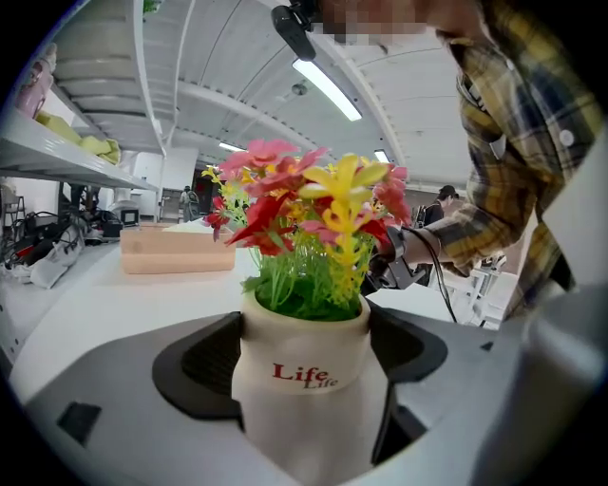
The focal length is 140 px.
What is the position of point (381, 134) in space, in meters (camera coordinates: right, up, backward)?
(1.461, 2.115, -2.226)

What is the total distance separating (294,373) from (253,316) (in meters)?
0.051

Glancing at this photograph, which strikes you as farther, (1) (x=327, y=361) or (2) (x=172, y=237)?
(2) (x=172, y=237)

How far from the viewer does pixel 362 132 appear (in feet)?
7.780

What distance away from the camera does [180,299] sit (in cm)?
16.1

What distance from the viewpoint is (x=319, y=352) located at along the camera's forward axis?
3.10 inches

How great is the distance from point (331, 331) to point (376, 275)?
0.171 metres

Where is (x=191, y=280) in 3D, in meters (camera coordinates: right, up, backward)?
(-0.208, -0.070, -0.215)

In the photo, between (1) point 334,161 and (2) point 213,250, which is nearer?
(2) point 213,250

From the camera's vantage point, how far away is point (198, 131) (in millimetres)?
2744

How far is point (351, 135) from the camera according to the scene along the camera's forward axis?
101.04 inches

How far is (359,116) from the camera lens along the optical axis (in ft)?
5.146

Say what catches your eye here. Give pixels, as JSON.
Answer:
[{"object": "cream flower pot", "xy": [301, 380]}]

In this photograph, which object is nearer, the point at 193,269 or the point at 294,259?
the point at 294,259

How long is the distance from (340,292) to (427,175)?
485.5 centimetres

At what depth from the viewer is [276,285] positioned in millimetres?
99

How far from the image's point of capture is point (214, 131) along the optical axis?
283.5cm

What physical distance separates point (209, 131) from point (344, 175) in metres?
4.775
